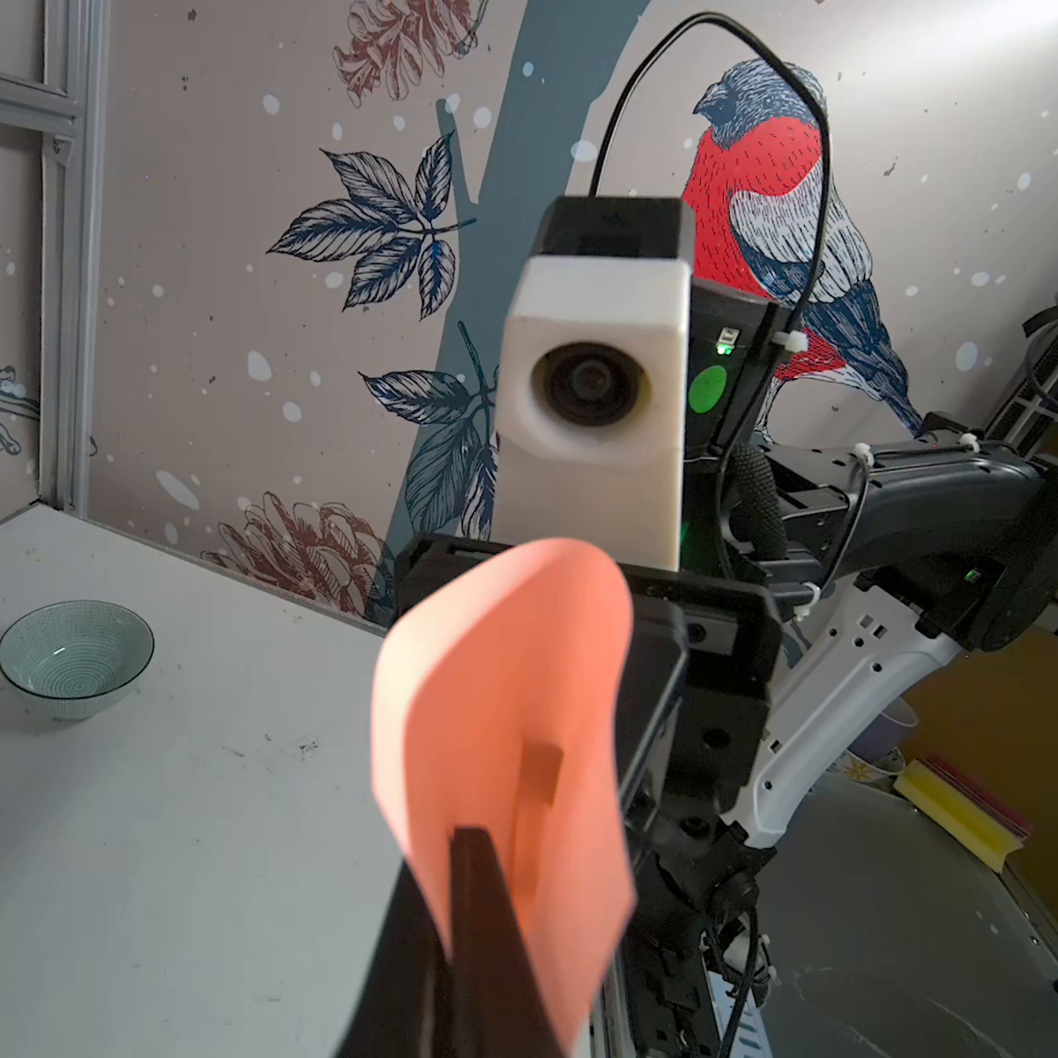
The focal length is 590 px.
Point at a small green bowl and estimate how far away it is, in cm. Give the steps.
Location: (74, 649)
Endpoints: (32, 611), (119, 690)
Size in pixels = √((119 − 32)² + (690 − 611)²) = 118 px
Actual size ≈ 9.9 cm
Distance = focal length × actual size / size in pixels = 590 × 9.9 / 118 = 49.5 cm
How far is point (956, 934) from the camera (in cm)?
63.1
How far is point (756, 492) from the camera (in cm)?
23.4
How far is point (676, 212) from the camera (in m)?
0.116
